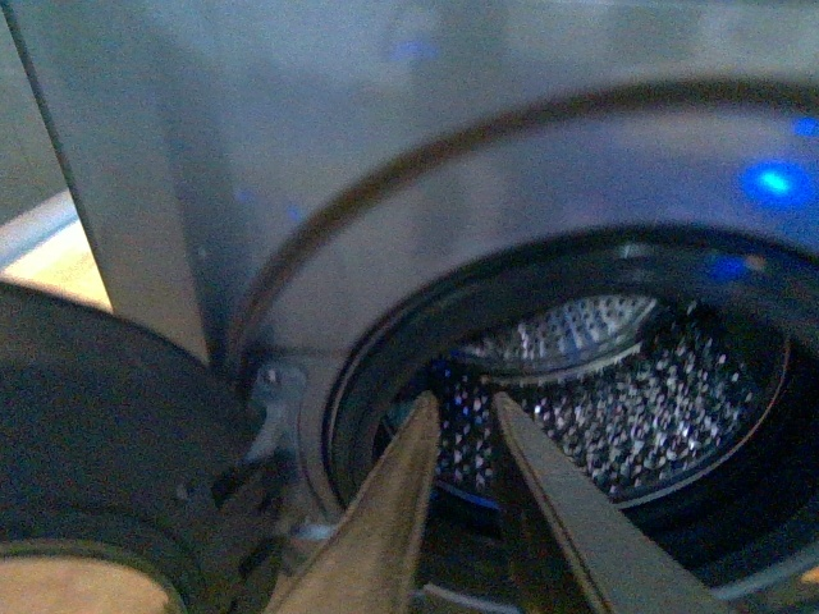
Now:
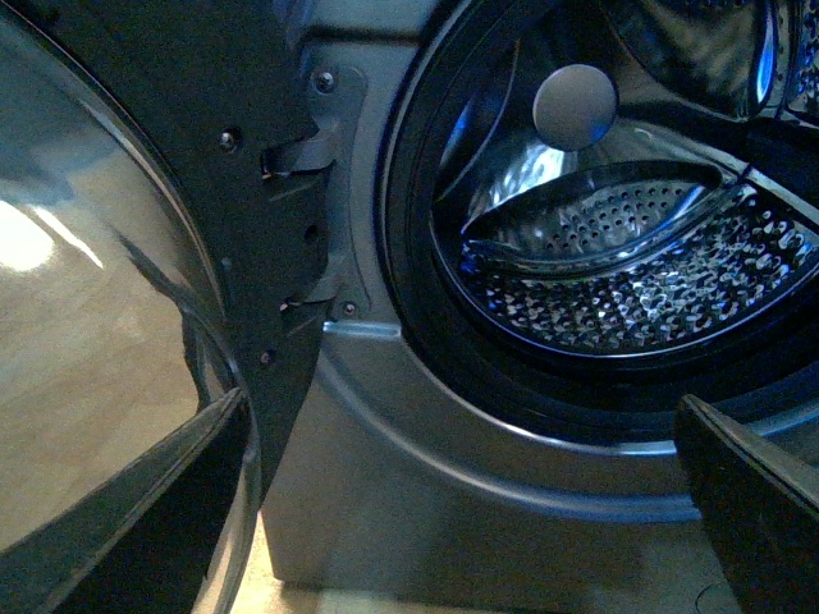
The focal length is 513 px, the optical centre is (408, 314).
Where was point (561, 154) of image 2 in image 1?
hidden
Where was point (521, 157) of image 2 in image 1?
hidden
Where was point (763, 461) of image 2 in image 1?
on the gripper
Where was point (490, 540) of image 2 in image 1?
out of view
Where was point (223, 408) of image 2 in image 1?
on the gripper
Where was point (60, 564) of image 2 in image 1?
on the gripper
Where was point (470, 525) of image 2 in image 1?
out of view
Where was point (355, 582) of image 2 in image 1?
out of view
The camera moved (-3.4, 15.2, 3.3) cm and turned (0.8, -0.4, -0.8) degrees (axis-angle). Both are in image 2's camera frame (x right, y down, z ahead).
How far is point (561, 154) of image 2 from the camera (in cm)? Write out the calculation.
Match in image 1: hidden, so can't triangulate
Estimated depth ≈ 72.6 cm
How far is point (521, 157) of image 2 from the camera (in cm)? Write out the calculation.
Match in image 1: hidden, so can't triangulate
Estimated depth ≈ 73.1 cm
